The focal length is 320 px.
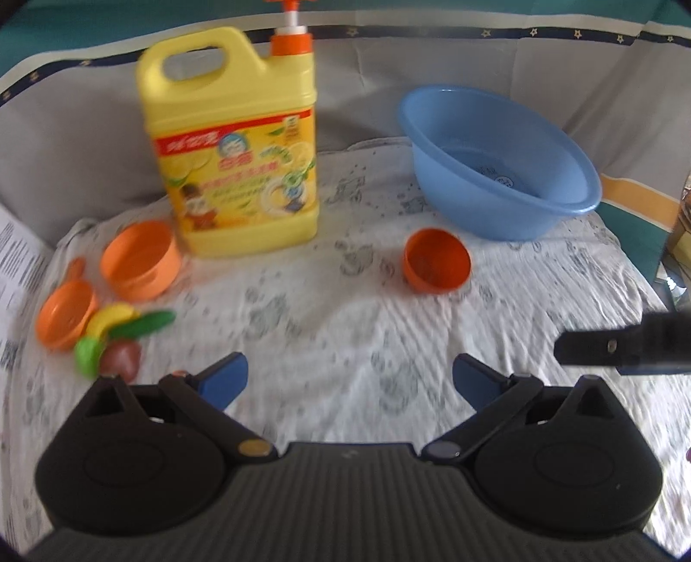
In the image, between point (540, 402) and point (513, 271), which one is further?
point (513, 271)

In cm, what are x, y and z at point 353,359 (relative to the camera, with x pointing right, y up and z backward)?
(0.4, -6.6, -25.5)

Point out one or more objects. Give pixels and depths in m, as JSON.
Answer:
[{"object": "patterned cloth", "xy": [346, 311], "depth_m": 0.285}]

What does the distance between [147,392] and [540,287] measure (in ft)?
1.167

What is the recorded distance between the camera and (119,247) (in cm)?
29.5

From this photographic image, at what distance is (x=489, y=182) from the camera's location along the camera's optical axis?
0.262m

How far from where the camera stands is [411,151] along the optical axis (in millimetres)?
414

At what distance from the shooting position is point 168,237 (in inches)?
11.90

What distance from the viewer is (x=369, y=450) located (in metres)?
0.060

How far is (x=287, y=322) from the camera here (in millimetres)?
276

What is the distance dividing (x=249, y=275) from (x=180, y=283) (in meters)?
0.076

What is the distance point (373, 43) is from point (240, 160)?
26.2cm

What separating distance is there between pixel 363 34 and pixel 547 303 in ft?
1.291

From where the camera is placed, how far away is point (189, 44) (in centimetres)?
17.9

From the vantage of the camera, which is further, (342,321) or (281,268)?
(281,268)

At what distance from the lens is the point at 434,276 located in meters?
0.307

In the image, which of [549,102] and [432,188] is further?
[549,102]

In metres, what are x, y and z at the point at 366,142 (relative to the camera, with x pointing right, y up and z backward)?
(0.025, 0.188, -0.418)
